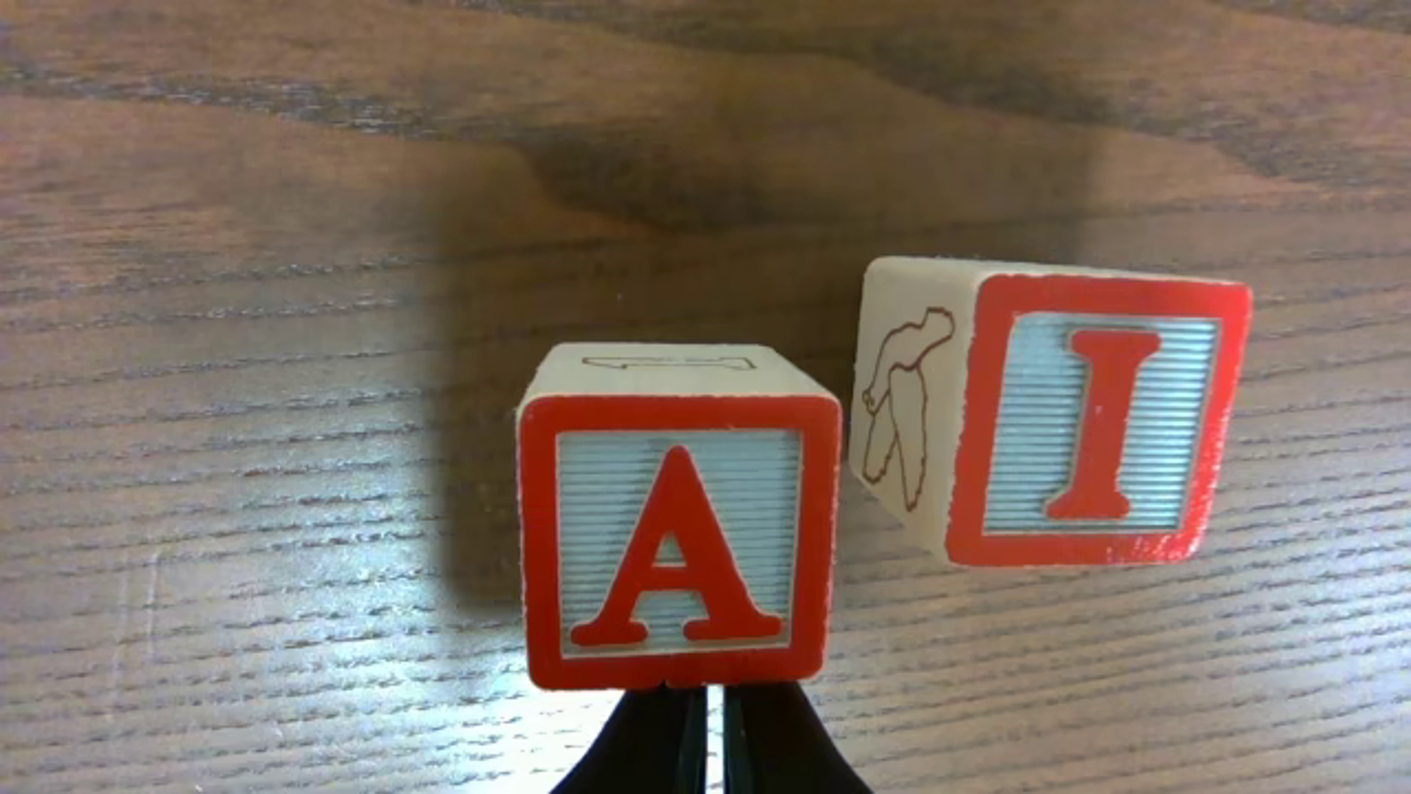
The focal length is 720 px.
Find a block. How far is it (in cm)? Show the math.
Location: (1050, 373)
Edges: (1032, 563), (1060, 267)
Apparent size = √((1060 - 1032)² + (563 - 267)²) = 297 px
True size ≈ 3.0 cm
Distance = focal length × true size / apparent size = 720 × 3.0 / 297 = 7.3 cm
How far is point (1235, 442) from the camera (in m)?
0.11
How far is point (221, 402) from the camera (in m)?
0.09
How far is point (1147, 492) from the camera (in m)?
0.07
